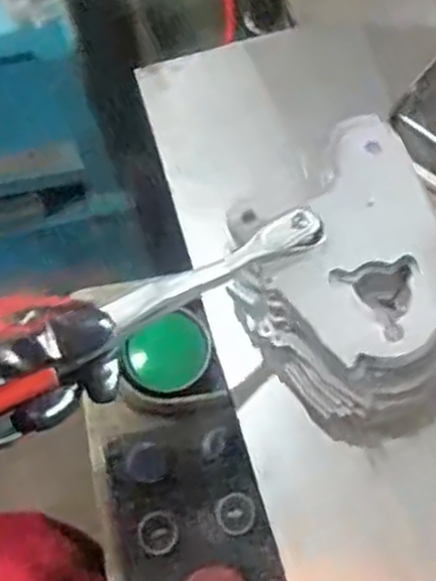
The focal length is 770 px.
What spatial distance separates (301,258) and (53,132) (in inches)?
22.05

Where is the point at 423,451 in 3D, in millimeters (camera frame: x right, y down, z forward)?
(142, 109, 546)

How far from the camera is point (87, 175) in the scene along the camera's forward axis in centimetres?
103.0

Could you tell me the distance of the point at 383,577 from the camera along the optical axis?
0.539 m

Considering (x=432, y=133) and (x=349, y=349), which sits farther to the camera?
(x=432, y=133)

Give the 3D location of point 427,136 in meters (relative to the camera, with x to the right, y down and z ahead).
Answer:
(0.156, -0.114, 0.557)

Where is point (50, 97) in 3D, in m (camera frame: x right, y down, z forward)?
(-0.188, -0.218, 0.857)

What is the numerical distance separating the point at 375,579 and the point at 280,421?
0.118m

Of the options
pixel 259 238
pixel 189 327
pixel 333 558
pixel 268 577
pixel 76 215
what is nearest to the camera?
pixel 259 238

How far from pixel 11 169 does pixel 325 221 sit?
24.98 inches

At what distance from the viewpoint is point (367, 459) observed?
1.807ft

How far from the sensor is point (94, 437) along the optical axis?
0.633 m

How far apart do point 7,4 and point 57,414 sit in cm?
41.7

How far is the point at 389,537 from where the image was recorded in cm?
54.2

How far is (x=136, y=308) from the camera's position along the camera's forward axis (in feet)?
1.354

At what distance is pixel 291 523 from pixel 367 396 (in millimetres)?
120

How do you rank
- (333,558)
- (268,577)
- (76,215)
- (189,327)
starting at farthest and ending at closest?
(76,215) > (189,327) > (268,577) > (333,558)

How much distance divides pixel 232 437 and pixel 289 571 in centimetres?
11.5

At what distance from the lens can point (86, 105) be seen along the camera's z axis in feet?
2.926

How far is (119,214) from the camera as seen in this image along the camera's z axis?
3.602ft

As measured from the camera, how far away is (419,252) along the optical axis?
0.470 m

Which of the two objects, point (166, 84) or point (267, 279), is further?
point (166, 84)
